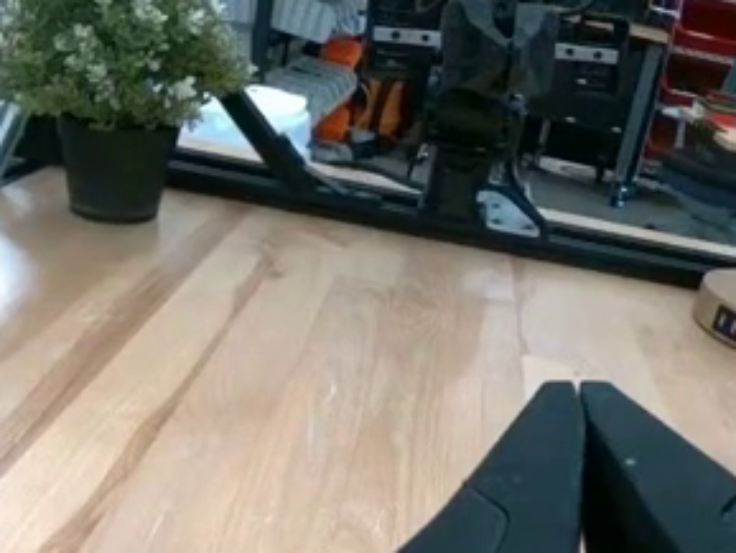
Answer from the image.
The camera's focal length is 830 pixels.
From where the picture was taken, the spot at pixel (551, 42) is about 55.0 centimetres away.
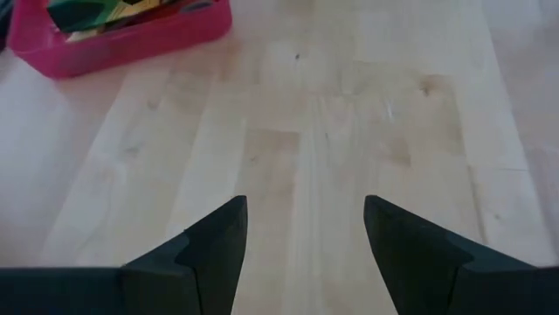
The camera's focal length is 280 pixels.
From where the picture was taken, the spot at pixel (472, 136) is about 24.1 centimetres away.
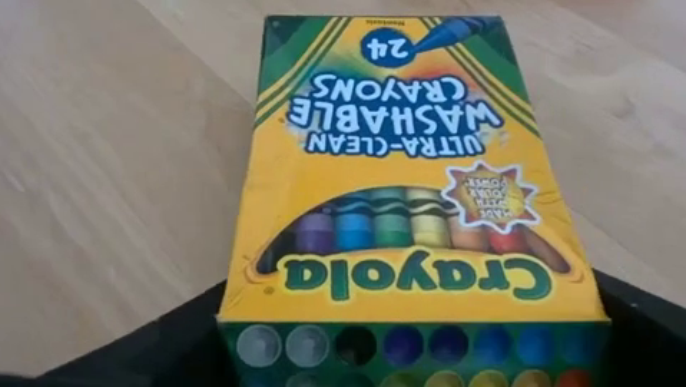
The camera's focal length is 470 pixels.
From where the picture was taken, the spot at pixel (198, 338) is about 7.0 centimetres away.
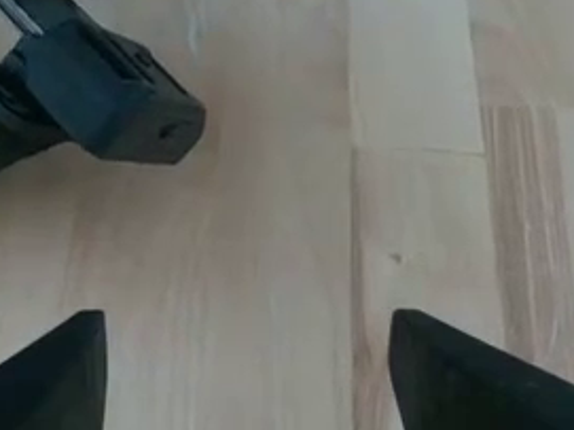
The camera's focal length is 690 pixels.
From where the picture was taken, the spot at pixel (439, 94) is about 26.3 centimetres away.
